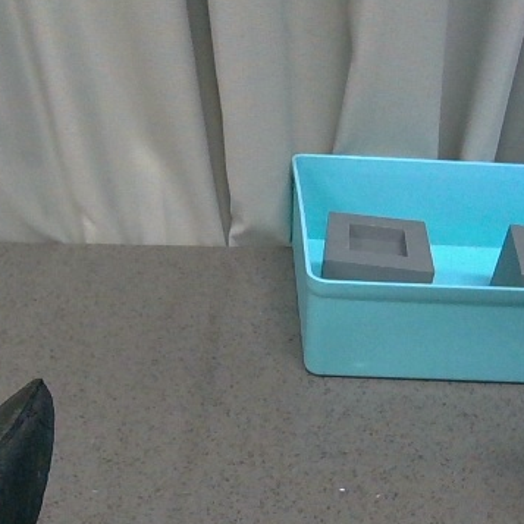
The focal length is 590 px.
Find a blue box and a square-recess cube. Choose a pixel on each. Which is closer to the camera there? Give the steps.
Blue box: pixel (457, 328), depth ≈ 44.8 cm
Square-recess cube: pixel (375, 248), depth ≈ 51.5 cm
Comparison: 44.8 < 51.5
Closer: blue box
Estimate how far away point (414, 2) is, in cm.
51.4
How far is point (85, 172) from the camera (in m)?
0.60
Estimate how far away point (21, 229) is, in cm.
64.6
